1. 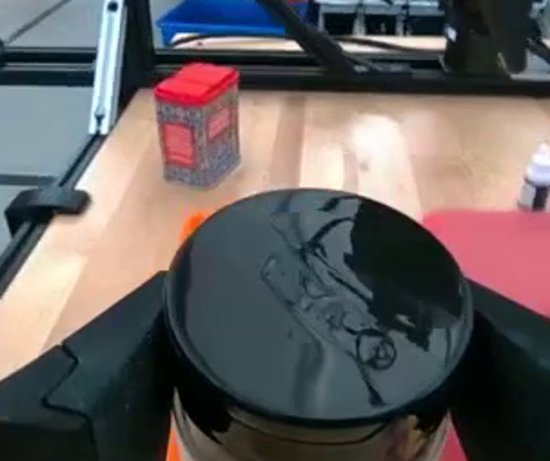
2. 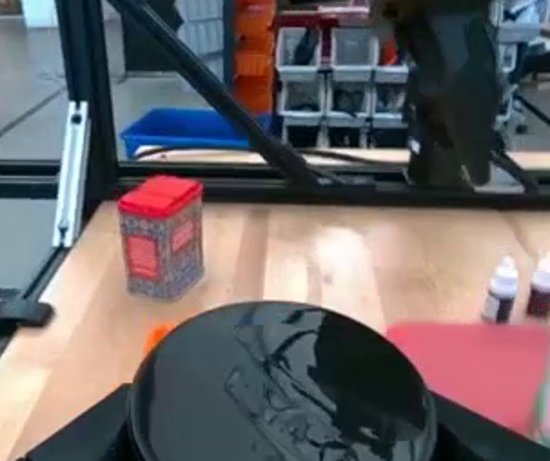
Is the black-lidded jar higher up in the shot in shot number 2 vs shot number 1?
no
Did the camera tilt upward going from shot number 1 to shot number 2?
yes
